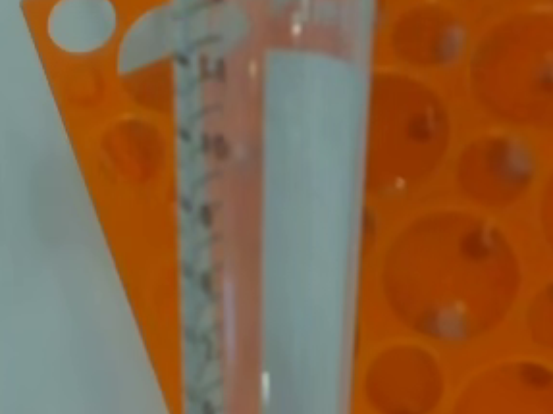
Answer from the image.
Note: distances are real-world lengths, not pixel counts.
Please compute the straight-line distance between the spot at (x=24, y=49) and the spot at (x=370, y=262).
13.2 centimetres
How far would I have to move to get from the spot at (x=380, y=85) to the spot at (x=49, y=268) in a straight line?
10.1 centimetres
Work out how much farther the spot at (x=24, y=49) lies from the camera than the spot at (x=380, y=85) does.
5.3 centimetres
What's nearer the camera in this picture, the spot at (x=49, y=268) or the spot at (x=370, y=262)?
The spot at (x=370, y=262)
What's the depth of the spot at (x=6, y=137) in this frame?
32.3 centimetres
